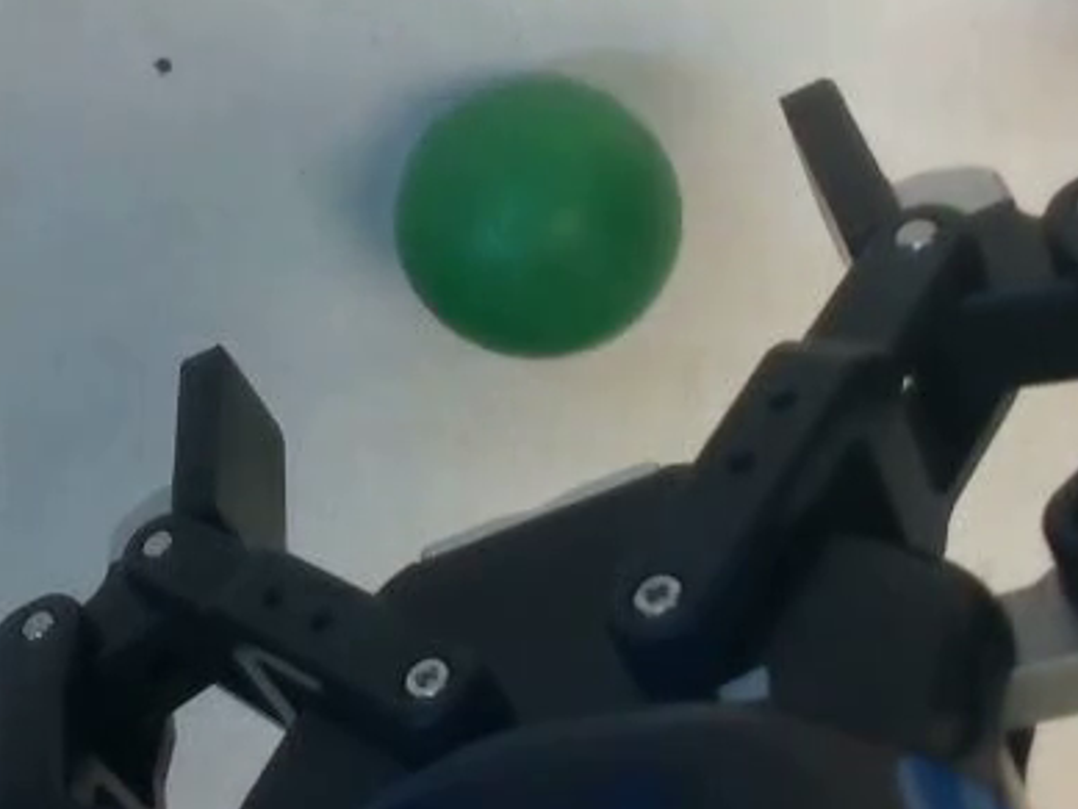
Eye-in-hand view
- how wide is the ball, more than 68 mm?
(A) Yes (B) No
- (B)
- depth from camera for the ball
(A) 244 mm (B) 367 mm
- (A)
